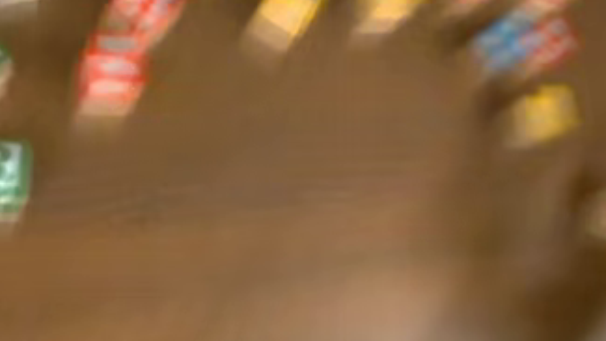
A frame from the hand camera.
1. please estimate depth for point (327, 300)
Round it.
The range from the camera to point (327, 300) is 39 centimetres.
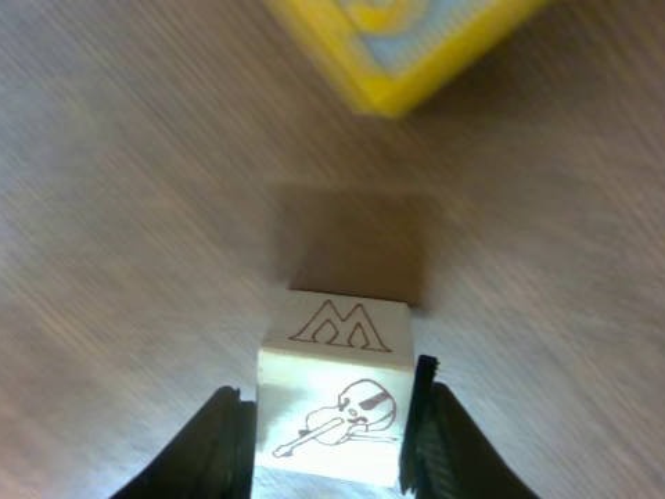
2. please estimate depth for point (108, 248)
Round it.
The range from the camera to point (108, 248) is 12 centimetres.
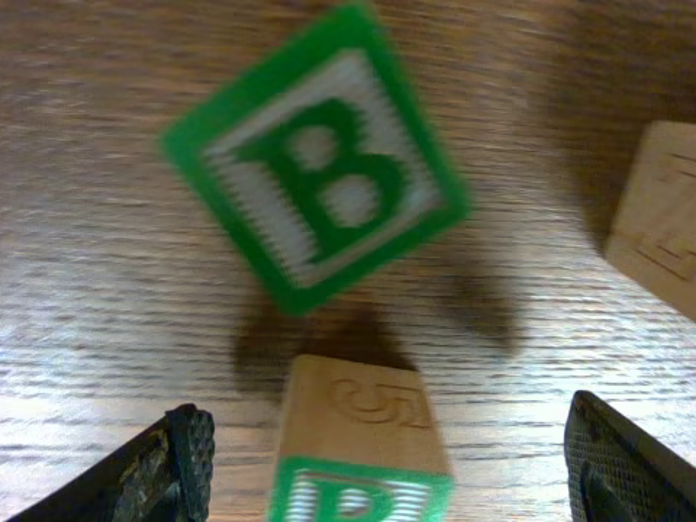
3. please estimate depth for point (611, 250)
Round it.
The range from the camera to point (611, 250) is 9 centimetres.
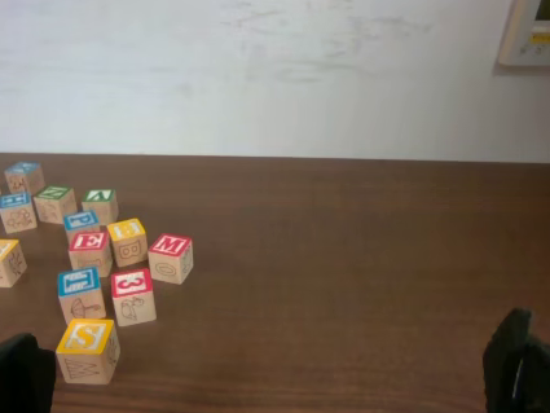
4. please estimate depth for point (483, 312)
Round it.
The range from the camera to point (483, 312) is 37 centimetres.
